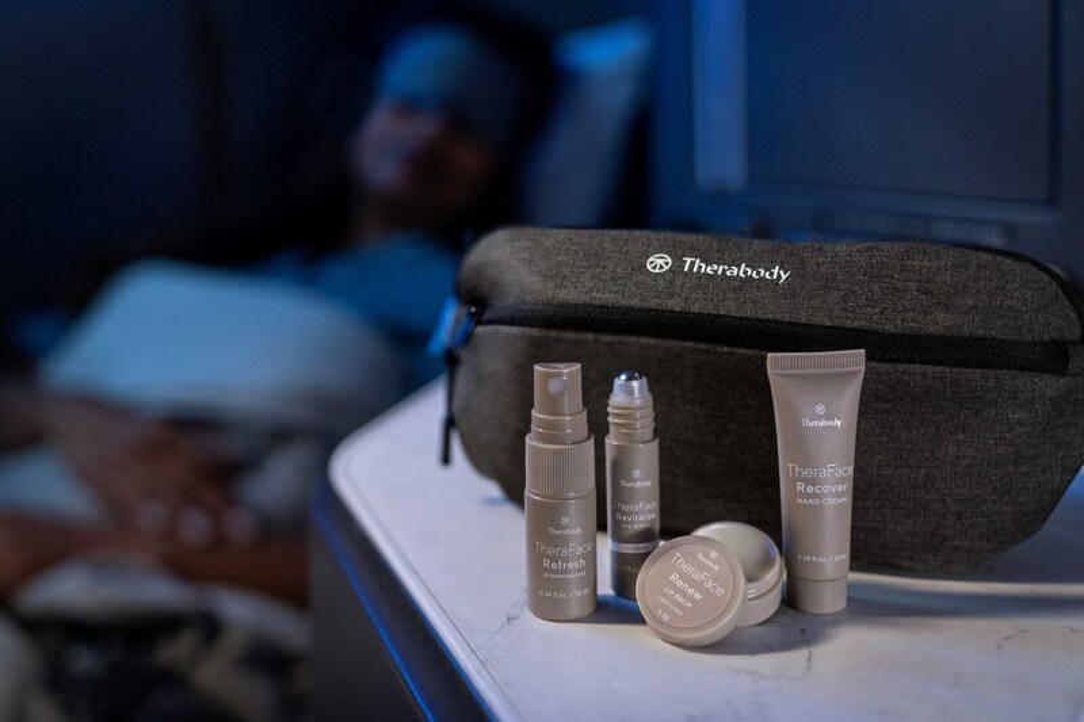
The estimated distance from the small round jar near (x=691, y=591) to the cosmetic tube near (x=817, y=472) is 0.054 m.
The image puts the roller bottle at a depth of 0.512 m.
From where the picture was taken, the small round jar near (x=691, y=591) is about 0.491 m away.
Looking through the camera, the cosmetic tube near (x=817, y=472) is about 0.495 m away.
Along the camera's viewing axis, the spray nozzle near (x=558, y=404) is 0.503 m out.
